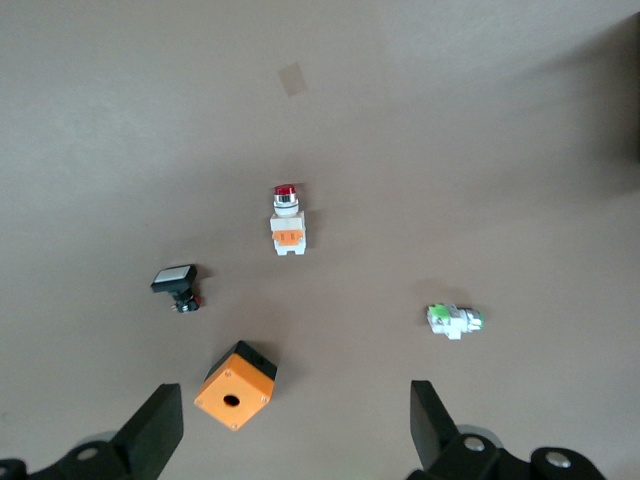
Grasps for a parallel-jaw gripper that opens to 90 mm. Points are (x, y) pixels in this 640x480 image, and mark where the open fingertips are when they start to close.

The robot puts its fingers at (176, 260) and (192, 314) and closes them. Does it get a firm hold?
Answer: Yes

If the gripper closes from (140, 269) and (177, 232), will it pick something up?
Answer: No

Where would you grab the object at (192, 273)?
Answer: [[177, 260], [186, 314]]

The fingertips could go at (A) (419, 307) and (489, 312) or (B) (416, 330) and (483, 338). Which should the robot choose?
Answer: A

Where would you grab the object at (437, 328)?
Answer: [[420, 322], [488, 315]]

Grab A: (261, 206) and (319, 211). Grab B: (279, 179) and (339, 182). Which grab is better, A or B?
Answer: A

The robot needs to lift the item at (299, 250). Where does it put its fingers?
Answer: [[265, 218], [313, 217]]

